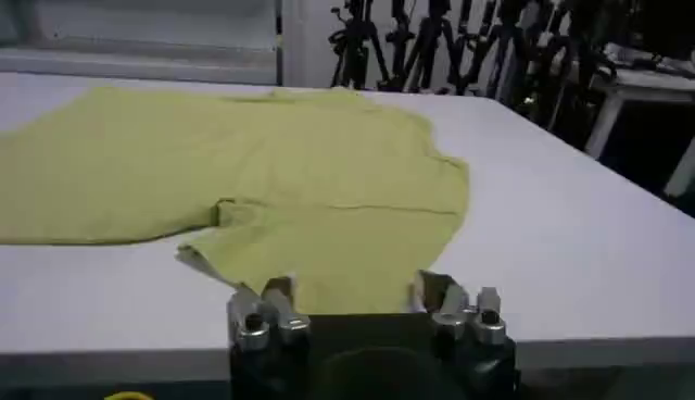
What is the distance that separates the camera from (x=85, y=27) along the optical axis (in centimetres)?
132.5

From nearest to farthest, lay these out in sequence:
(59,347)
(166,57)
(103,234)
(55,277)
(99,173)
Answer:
(59,347)
(55,277)
(103,234)
(99,173)
(166,57)

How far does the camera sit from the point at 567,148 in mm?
503

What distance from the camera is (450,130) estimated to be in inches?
20.91

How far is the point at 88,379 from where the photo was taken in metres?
0.19

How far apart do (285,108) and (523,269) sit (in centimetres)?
42.9

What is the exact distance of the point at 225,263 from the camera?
243mm

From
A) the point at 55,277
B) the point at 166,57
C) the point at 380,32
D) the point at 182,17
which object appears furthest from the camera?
the point at 380,32

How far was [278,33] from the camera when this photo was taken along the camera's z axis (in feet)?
3.13

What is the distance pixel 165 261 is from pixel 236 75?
3.199ft

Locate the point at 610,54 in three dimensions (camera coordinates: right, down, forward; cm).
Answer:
(114.4, -67.0, 157.1)

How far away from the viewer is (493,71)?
1.26 meters

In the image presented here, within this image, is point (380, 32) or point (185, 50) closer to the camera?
point (185, 50)

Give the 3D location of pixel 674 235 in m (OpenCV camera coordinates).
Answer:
(0.290, 0.025, 0.319)

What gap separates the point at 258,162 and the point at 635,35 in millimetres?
1725

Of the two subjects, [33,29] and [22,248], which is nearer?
[22,248]

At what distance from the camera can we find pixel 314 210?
0.31m

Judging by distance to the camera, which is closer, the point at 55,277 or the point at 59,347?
the point at 59,347

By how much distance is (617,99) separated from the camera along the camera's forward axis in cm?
125.1

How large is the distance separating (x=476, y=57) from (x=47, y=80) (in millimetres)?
1337

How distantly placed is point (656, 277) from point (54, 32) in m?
1.83

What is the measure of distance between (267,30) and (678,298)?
4.838 feet

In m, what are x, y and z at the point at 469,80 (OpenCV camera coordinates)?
(0.479, -0.511, 1.456)
